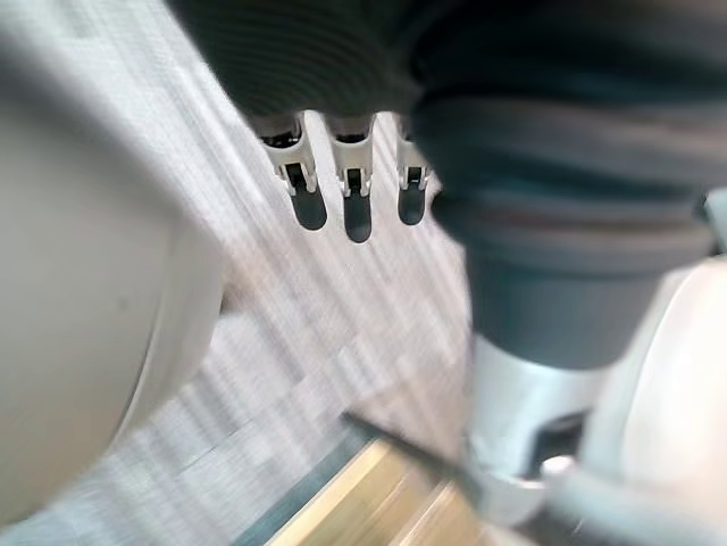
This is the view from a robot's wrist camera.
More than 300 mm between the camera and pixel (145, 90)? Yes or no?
yes
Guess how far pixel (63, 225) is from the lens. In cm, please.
approximately 13.5 cm
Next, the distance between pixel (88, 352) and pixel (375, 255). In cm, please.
approximately 59.9 cm
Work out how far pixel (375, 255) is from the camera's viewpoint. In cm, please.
approximately 72.0 cm
